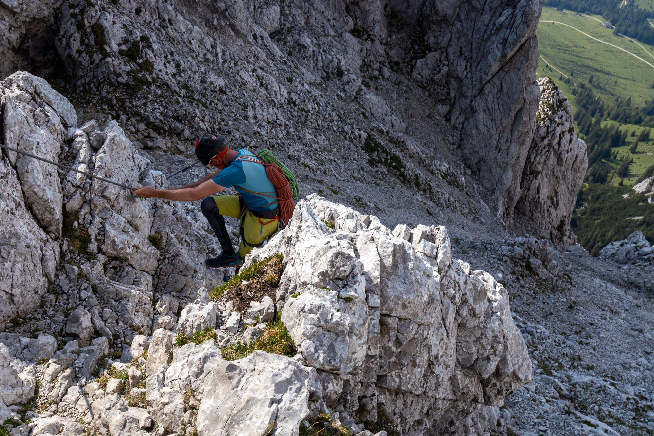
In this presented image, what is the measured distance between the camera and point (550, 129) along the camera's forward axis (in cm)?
6456

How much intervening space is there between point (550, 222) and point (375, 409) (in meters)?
75.5

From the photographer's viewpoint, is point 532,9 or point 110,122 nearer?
point 110,122

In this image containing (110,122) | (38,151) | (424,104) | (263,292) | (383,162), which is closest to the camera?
(263,292)

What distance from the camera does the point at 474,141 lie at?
6159 centimetres

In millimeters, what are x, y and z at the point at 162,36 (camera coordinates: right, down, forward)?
(-15865, -17453, 33344)

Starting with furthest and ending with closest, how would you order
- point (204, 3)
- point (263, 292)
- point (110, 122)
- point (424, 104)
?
point (424, 104) > point (204, 3) > point (110, 122) > point (263, 292)

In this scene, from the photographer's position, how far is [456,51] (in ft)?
201

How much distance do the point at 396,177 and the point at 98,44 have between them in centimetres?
3627

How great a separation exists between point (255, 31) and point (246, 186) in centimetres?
4123

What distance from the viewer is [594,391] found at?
819 inches

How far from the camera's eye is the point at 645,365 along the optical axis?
2439cm

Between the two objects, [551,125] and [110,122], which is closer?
[110,122]

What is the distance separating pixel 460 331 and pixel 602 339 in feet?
80.8

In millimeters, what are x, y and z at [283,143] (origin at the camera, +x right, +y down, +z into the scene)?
(-4984, -8603, 40188)

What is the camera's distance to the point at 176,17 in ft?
114

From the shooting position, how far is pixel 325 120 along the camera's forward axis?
150ft

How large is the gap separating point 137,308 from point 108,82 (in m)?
26.0

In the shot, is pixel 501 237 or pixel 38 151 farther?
pixel 501 237

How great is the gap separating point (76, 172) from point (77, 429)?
8446 mm

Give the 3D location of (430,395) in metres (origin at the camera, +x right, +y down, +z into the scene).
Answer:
(2.82, 4.85, 9.46)

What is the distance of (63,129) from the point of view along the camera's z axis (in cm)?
1180

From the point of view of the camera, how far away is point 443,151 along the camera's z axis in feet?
198
